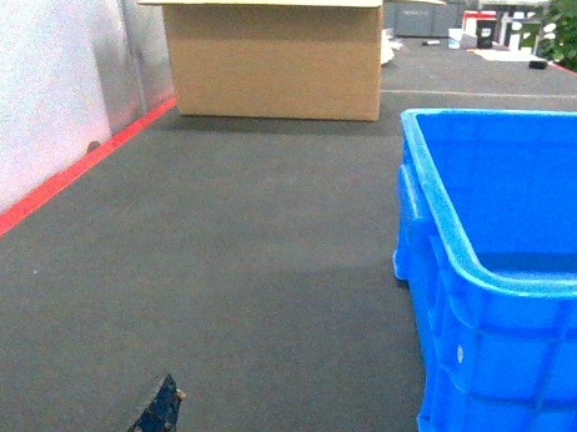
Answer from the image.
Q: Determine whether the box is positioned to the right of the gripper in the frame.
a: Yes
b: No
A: a
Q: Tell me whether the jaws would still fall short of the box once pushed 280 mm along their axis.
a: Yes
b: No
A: b
